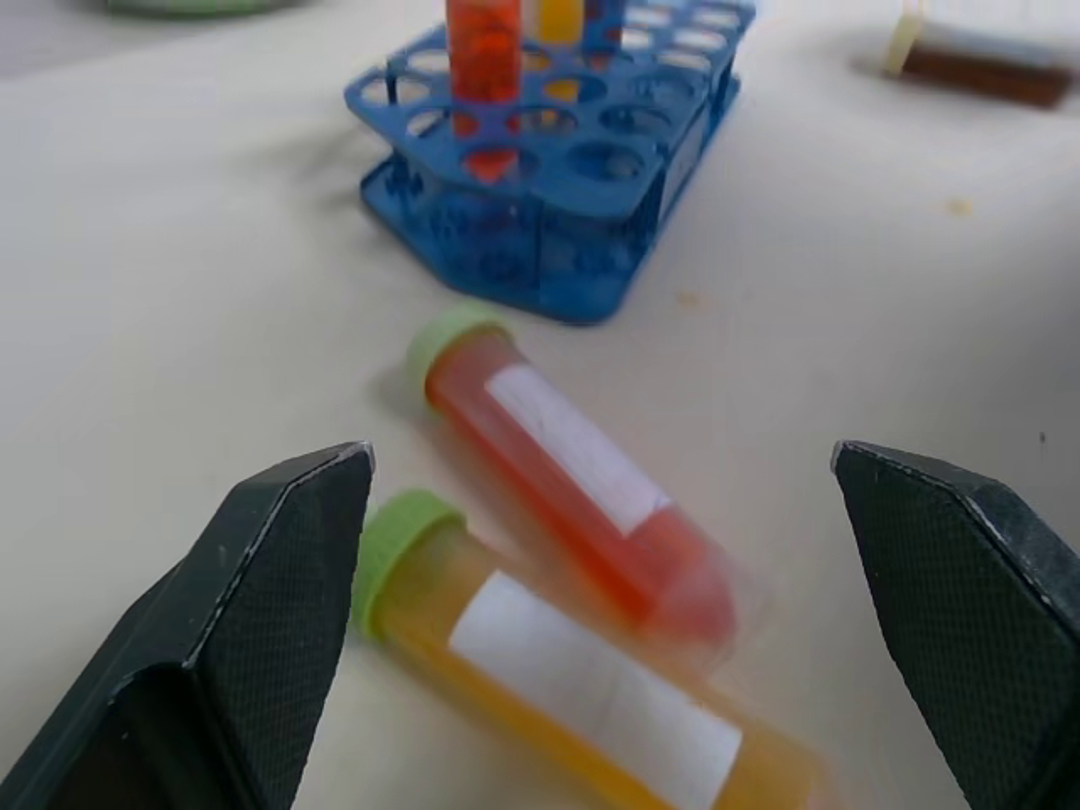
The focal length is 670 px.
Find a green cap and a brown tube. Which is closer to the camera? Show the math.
Green cap: pixel (469, 319), depth ≈ 18.5 cm
Brown tube: pixel (928, 51), depth ≈ 38.2 cm
Compare the depths: 18.5 < 38.2
Closer: green cap
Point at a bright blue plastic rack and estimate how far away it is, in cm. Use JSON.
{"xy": [591, 198], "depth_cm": 20.9}
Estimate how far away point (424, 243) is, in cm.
25.2
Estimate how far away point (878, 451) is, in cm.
9.2
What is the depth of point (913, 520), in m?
0.081
